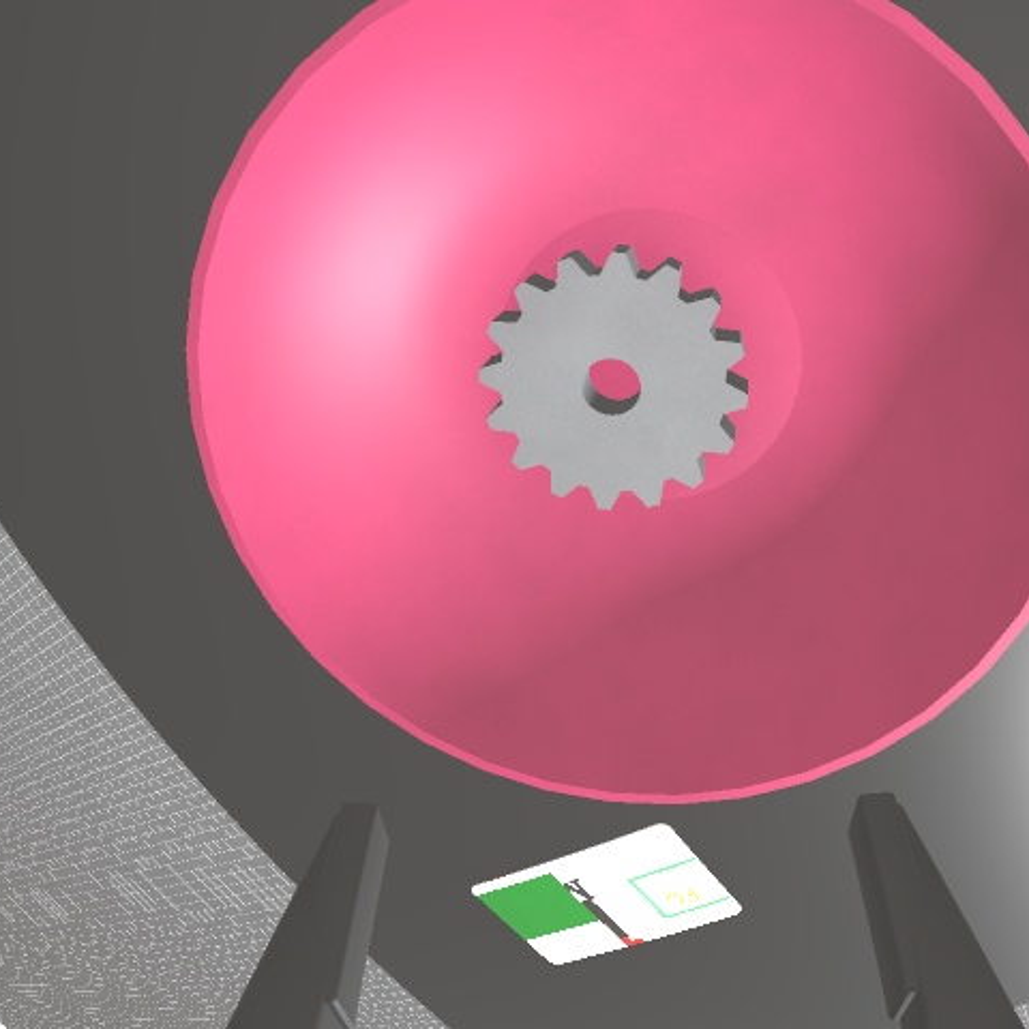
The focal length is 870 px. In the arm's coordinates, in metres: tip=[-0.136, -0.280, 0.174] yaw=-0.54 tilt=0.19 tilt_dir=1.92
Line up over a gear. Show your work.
Gear: at (631, 333)
Spot straight below the gripper: (675, 497)
Gap right in the image ≈ -0.009 m
Gap up in the image ≈ 0.044 m
Image right, in the arm's axes = (cos(yaw), sin(yaw)) = (cos(-0.54), sin(-0.54)) = (0.858, -0.514)
Image up, in the arm's axes = (-sin(yaw), cos(yaw)) = (0.514, 0.858)
Move = gap right * image right + gap up * image up = -0.009 * (0.858, -0.514) + 0.044 * (0.514, 0.858) = (0.015, 0.042) m
Target = tip + move = (-0.136, -0.280) + (0.015, 0.042) = (-0.121, -0.238) m
Length of the move = sqrt(0.015^2 + 0.042^2) = 0.045 m
Lined up before moving (within 0.02 m)? 0.045 >= 0.02, so no
